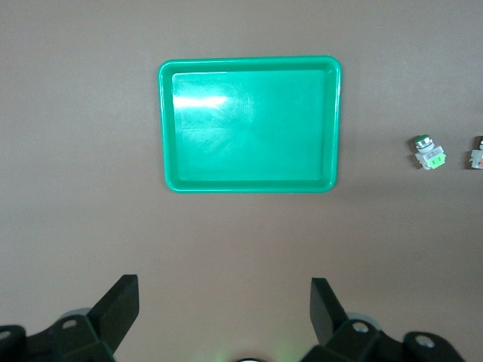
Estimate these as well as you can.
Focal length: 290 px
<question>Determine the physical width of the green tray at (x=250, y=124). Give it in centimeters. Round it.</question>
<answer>Approx. 34 centimeters.</answer>
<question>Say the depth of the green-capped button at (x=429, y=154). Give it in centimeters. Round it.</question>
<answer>Approx. 55 centimeters.</answer>
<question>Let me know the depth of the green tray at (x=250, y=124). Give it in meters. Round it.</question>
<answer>Approx. 0.58 meters.</answer>
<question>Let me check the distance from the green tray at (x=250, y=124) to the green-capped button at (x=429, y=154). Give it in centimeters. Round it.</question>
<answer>Approx. 35 centimeters.</answer>
